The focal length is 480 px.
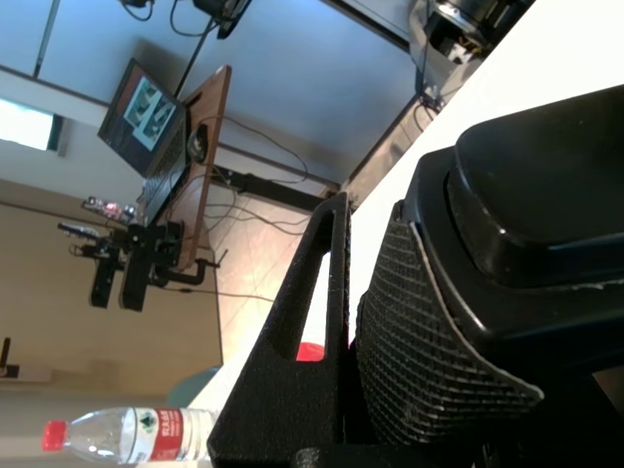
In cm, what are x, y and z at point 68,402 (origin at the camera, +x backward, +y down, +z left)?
(-220.0, 73.9, 106.2)

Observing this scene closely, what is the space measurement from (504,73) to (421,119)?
1373mm

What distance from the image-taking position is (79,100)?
5.178ft

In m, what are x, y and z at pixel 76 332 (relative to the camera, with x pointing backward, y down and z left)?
(-2.384, 0.468, 1.110)

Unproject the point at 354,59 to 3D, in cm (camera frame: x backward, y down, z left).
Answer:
(-165.0, -60.3, -14.9)

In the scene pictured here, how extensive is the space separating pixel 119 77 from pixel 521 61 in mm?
1396

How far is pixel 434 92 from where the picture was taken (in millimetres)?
1382

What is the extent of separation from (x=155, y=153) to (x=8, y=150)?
1.866 meters

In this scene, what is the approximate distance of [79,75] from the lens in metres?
1.481

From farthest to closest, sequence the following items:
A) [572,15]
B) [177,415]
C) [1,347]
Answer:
[1,347], [177,415], [572,15]

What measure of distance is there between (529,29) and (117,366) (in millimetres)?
2438

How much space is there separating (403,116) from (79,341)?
1818 mm

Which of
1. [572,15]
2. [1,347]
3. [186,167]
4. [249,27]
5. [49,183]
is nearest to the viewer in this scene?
[572,15]

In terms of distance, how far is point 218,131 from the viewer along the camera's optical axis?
1.159 meters

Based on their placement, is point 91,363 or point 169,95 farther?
point 91,363

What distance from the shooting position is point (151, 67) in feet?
4.864

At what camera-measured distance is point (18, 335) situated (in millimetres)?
2248

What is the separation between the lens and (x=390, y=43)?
1630 mm

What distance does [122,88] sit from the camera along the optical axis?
142.4 cm

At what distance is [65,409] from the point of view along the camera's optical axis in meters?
2.171

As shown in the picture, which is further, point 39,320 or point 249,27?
point 39,320

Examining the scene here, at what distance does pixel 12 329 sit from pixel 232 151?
1340mm

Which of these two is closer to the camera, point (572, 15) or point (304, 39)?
point (572, 15)
